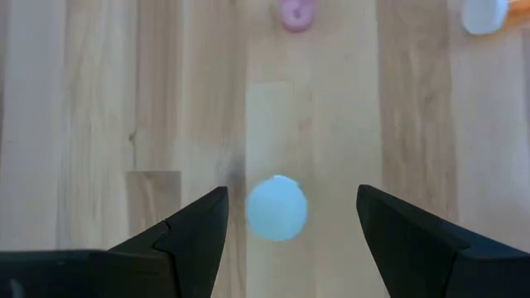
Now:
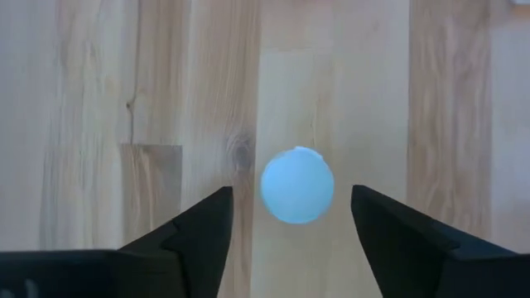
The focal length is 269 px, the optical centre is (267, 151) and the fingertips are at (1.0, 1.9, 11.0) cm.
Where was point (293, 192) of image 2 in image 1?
[273, 215]
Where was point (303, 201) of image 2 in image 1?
[282, 223]
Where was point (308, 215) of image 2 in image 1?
[289, 234]
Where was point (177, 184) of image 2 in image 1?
[177, 204]
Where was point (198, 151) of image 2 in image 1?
[194, 174]
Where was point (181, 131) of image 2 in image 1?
[179, 158]
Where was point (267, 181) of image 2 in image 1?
[251, 206]
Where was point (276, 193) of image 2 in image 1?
[261, 215]
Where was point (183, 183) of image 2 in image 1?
[182, 203]
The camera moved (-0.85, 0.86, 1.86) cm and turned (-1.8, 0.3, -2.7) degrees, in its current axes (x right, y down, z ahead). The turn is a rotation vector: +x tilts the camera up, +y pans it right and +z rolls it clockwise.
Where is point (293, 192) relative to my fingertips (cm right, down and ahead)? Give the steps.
Match in image 1: (273, 215)
Lens distortion: small
With the camera's turn undone = (273, 215) rotated by (1.8, -0.3, 2.7) degrees = (269, 206)
Disparity in x = 269 − 293 = -24 px
Pixels from centre = 269 − 267 = 2 px
Depth = (focal length × move right − pixels from centre × move ahead) ÷ disparity = (269 × (-0.85) − 2 × 1.86) ÷ (-24) = (-228.65 − 3.72) ÷ (-24) = -232.37 ÷ (-24) = 9.7 cm
Right of the camera = (x − centre x) × depth ÷ focal length = (293 − 267) × 9.7 ÷ 269 = 0.9 cm
Down from the camera = (y − centre y) × depth ÷ focal length = (192 − 151) × 9.7 ÷ 269 = 1.5 cm
From the fingertips = (right, down, depth) − fingertips = (0.9, 1.5, 9.7) − (1.0, 1.9, 11.0) = (-0.1, -0.4, -1.3) cm
Between the fingers? yes
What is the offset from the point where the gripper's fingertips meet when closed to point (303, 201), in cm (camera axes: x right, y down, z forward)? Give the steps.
Match in image 1: (282, 223)
Lens distortion: small
With the camera's turn undone = (282, 223) rotated by (1.8, -0.3, 2.7) degrees = (277, 215)
Disparity in x = 277 − 303 = -26 px
Pixels from centre = 277 − 267 = 10 px
Depth = (focal length × move right − pixels from centre × move ahead) ÷ disparity = (269 × (-0.85) − 10 × 1.86) ÷ (-26) = (-228.65 − 18.6) ÷ (-26) = -247.25 ÷ (-26) = 9.5 cm
Right of the camera = (x − centre x) × depth ÷ focal length = (303 − 267) × 9.5 ÷ 269 = 1.3 cm
Down from the camera = (y − centre y) × depth ÷ focal length = (201 − 151) × 9.5 ÷ 269 = 1.8 cm
From the fingertips = (right, down, depth) − fingertips = (1.3, 1.8, 9.5) − (1.0, 1.9, 11.0) = (0.3, -0.1, -1.5) cm
Between the fingers? yes
